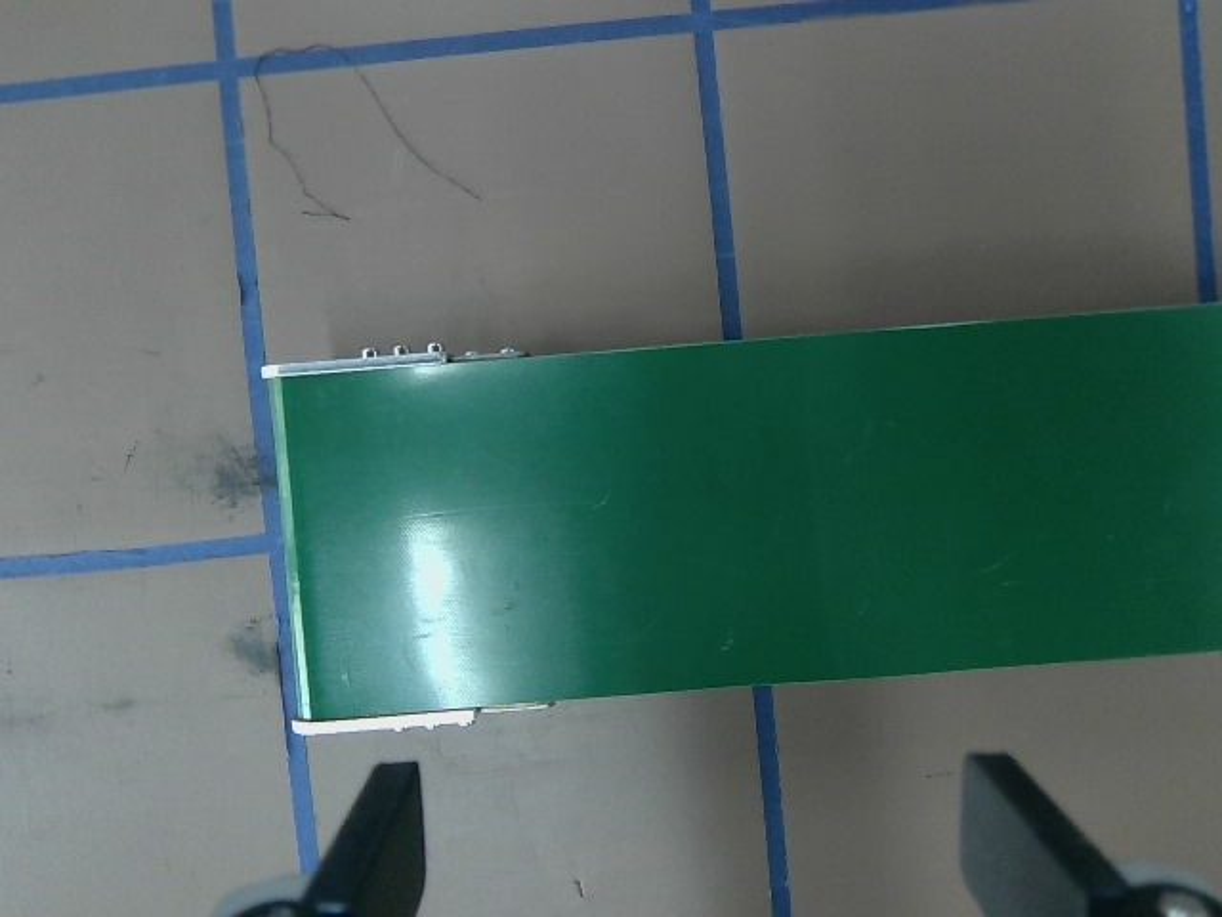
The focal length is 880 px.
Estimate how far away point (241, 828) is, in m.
0.455
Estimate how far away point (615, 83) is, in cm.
44.4
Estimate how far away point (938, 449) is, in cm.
38.2
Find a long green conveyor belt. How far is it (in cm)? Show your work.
Position in the image: (961, 495)
Edges: (745, 342), (769, 681)
Size in pixels = √((769 - 745)² + (681 - 342)²) = 340 px
Actual size ≈ 14.7 cm
Depth = focal length × actual size / size in pixels = 880 × 14.7 / 340 = 38.0 cm
